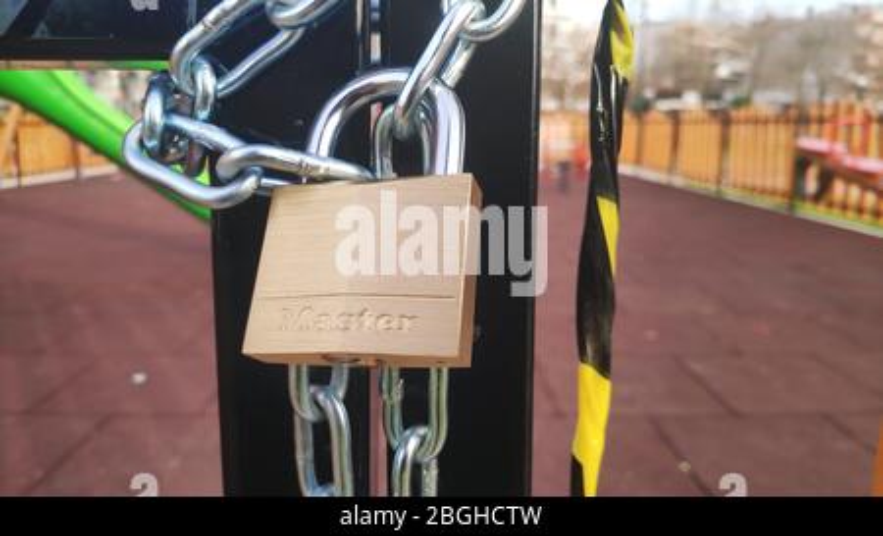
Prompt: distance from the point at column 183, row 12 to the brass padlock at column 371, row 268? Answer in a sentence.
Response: Measured point to point, the point at column 183, row 12 and the brass padlock at column 371, row 268 are 81 millimeters apart.

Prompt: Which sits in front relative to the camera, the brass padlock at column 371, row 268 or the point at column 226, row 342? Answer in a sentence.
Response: Of the brass padlock at column 371, row 268 and the point at column 226, row 342, the camera is closer to the brass padlock at column 371, row 268.

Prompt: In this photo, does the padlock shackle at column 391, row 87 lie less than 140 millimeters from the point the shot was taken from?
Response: No

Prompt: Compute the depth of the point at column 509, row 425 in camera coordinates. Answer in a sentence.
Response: Seen from the camera, the point at column 509, row 425 lies at a depth of 324 millimeters.

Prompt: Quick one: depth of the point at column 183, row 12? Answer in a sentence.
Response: The distance between the camera and the point at column 183, row 12 comes out to 296 millimeters.

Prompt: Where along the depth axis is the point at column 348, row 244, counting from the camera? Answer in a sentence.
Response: From where the picture was taken, the point at column 348, row 244 is about 276 millimeters away.

